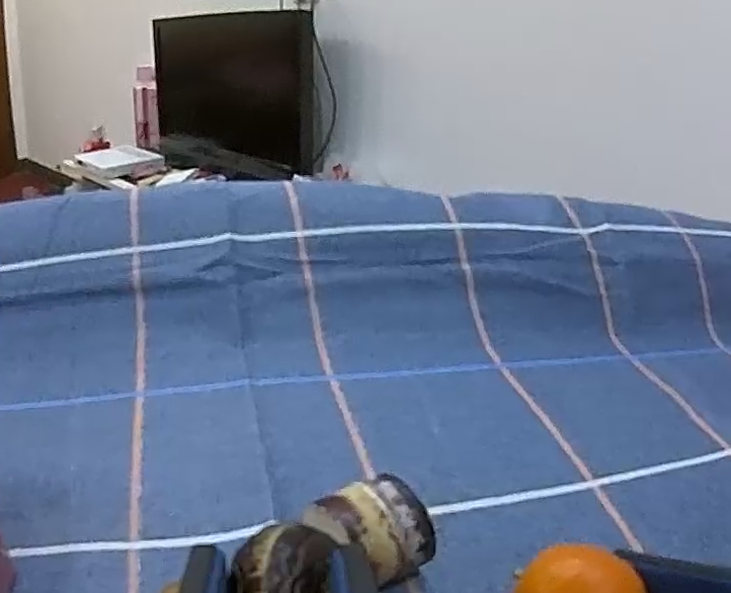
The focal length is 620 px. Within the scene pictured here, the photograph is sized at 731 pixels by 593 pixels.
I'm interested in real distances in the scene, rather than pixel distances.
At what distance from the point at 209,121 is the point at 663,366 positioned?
1.75 meters

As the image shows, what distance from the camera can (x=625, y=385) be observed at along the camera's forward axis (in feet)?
1.02

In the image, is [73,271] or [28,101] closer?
[73,271]

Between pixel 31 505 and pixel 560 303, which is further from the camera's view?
pixel 560 303

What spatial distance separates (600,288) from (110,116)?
2854 millimetres

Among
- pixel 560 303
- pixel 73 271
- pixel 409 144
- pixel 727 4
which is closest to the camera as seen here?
pixel 73 271

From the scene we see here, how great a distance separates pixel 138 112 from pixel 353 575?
241.5cm

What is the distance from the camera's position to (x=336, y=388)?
0.926 feet

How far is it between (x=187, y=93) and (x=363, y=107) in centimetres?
65.8

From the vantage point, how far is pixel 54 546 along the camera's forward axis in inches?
6.98

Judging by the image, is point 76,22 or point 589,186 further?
point 76,22

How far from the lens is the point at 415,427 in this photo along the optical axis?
26.0cm

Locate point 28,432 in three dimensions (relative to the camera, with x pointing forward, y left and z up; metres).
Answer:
(0.232, 0.144, -0.055)

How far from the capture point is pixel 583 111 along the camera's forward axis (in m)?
1.13

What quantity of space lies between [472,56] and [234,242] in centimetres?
114.2

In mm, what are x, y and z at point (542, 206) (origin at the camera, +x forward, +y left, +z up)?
(388, -114, 60)

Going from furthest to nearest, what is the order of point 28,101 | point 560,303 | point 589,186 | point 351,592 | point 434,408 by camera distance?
point 28,101 > point 589,186 > point 560,303 > point 434,408 > point 351,592

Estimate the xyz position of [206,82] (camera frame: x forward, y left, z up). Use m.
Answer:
(1.790, 0.465, 0.676)

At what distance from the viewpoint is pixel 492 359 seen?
1.047ft

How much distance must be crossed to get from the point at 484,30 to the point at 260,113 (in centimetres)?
68.9

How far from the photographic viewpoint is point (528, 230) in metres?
0.37

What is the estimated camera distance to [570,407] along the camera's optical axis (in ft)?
0.94

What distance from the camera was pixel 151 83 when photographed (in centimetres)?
211.4
